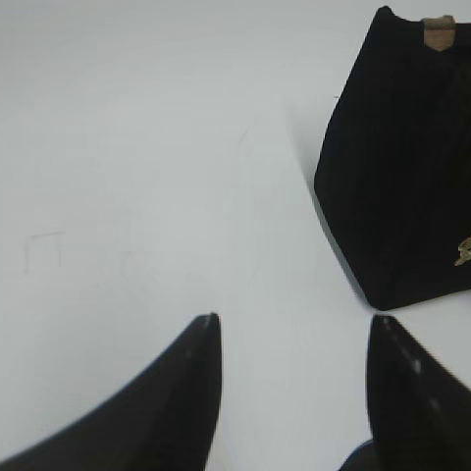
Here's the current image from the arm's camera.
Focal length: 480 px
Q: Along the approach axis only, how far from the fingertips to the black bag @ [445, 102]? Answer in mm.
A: It's 196 mm.
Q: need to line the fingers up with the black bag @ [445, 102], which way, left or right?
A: I'm going with right.
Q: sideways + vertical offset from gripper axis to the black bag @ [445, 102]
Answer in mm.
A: It's 92 mm to the right and 37 mm up.
